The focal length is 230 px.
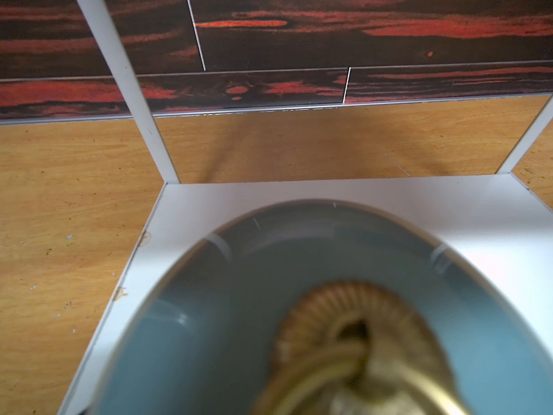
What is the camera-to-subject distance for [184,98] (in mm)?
367

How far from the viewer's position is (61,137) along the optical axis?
305 millimetres

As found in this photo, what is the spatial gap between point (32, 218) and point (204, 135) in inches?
6.84

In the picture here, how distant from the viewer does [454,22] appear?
325 mm

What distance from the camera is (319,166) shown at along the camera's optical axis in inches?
9.93

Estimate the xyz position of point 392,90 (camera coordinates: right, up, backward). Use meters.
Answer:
(0.200, 0.188, -0.388)

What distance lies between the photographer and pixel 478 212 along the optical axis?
15.5 cm

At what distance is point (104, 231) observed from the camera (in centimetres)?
20.6

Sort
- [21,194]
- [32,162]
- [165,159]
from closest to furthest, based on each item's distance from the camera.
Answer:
[165,159], [21,194], [32,162]

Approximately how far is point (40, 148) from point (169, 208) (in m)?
0.242

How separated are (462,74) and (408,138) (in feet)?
0.732

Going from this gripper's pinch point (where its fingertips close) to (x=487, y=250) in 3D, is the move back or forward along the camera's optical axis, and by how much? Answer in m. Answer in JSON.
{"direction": "forward", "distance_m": 0.041}

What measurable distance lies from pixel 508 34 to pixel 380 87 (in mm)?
205

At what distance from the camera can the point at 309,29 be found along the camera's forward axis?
0.318 m

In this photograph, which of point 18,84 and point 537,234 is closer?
point 537,234

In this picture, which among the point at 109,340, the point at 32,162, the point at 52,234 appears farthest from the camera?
the point at 32,162

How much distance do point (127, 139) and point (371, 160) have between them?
29.3 centimetres

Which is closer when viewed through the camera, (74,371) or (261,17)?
(74,371)

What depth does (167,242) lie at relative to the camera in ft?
0.485

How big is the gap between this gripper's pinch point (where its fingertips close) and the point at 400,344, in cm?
4.9

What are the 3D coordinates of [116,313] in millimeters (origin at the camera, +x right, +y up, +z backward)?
(-79, -49, -120)

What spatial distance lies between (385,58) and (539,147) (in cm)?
23.1

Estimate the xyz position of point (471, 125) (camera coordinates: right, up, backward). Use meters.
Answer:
(0.270, 0.106, -0.304)

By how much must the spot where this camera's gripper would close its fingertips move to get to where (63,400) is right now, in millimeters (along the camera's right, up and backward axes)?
(-119, -43, -35)

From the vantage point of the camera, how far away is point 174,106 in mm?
374

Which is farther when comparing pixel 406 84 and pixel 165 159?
pixel 406 84

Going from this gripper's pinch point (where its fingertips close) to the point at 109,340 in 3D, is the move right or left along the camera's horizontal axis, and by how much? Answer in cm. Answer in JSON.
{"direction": "left", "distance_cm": 8.4}
